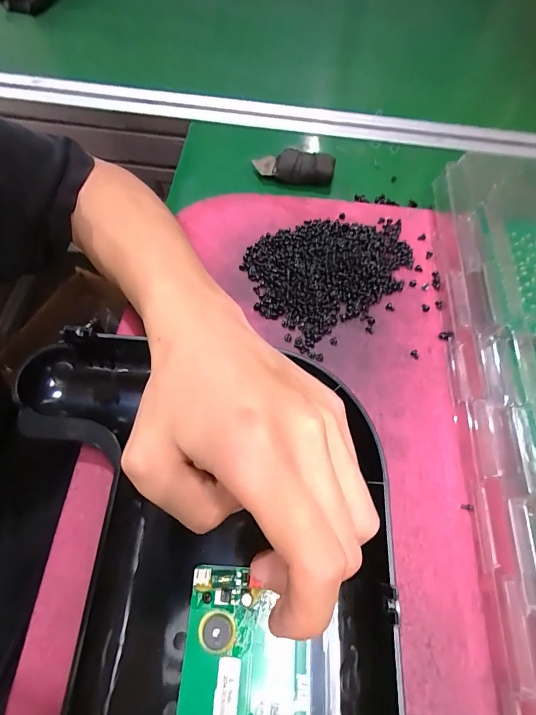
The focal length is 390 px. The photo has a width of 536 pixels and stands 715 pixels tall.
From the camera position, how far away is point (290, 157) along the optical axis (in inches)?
13.75

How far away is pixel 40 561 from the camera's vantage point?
1.150 feet

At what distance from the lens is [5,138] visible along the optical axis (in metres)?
0.247

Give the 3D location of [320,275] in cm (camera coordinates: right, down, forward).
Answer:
(3.9, -6.1, 28.7)

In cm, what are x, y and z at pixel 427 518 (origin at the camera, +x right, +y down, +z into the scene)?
(9.4, 9.5, 23.1)

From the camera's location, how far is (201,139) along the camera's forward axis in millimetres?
386

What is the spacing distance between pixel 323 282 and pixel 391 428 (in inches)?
4.50

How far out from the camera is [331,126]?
0.400 m

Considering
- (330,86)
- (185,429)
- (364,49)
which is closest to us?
(185,429)

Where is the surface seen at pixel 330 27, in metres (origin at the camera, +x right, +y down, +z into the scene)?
(0.074, -0.390, 0.459)

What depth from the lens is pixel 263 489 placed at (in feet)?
0.412

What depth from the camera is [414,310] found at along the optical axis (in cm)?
29.4

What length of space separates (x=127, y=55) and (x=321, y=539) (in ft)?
2.218

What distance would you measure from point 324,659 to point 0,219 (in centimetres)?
31.4

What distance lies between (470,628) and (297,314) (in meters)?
0.210

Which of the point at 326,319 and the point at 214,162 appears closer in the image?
the point at 326,319

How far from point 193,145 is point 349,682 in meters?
0.427

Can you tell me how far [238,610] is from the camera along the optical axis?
0.198 meters

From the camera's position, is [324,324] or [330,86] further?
[330,86]

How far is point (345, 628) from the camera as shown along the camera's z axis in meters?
0.200

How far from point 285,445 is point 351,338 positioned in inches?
6.49

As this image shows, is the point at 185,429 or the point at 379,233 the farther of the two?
the point at 379,233

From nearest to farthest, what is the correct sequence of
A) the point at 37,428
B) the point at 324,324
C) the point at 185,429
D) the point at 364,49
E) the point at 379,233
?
the point at 185,429
the point at 37,428
the point at 324,324
the point at 379,233
the point at 364,49
